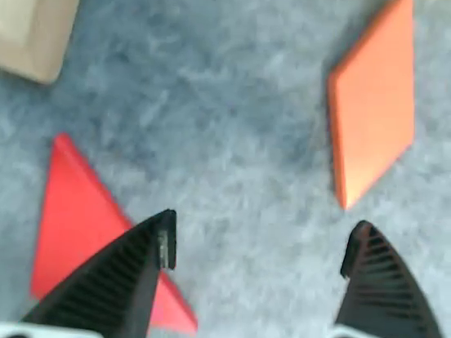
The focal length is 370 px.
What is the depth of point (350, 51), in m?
0.126
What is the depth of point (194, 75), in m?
0.127
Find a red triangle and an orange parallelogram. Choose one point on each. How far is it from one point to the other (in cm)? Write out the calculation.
Red triangle: at (75, 216), depth: about 13.6 cm
Orange parallelogram: at (373, 99), depth: about 12.4 cm
Gap across the image: about 11.2 cm
Depth gap = 13.6 - 12.4 = 1.2 cm
Distance = sqrt(gap across the image^2 + depth gap^2) = sqrt(11.2^2 + 1.2^2) = 11.3 cm
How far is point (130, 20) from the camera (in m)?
0.122
